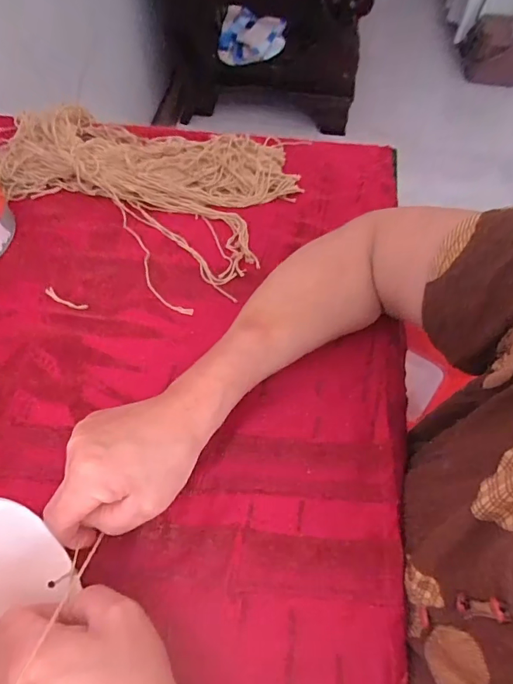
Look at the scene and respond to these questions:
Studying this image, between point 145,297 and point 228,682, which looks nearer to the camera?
point 228,682

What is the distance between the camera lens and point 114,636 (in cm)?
22.4

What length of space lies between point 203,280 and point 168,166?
0.459ft

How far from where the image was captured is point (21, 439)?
0.35 metres

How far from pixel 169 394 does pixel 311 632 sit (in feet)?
0.59

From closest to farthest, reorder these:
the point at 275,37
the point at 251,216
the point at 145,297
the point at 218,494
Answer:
the point at 218,494, the point at 145,297, the point at 251,216, the point at 275,37

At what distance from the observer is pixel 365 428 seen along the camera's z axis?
35.0 cm

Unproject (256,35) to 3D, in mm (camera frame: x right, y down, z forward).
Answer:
(-1, -1087, 1556)

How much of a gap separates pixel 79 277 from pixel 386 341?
299 millimetres

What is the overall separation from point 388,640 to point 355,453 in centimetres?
12.0

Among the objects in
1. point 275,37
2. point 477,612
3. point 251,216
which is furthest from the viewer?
point 275,37

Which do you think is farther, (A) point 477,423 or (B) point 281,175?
(B) point 281,175

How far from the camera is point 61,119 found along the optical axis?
0.49m

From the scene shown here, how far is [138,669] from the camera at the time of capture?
21.8 centimetres

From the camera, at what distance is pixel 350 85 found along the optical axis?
1.88m

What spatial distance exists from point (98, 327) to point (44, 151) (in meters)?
0.23

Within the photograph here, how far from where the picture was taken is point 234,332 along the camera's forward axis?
330 mm

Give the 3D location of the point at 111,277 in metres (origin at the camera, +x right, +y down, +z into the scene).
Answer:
(-0.142, -0.063, 0.428)

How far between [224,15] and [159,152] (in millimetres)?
1388

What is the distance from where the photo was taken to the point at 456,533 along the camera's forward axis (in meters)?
0.26

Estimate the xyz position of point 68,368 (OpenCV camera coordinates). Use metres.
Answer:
(-0.163, 0.022, 0.378)

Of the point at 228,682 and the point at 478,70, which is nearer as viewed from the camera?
the point at 228,682

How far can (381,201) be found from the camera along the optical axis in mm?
488
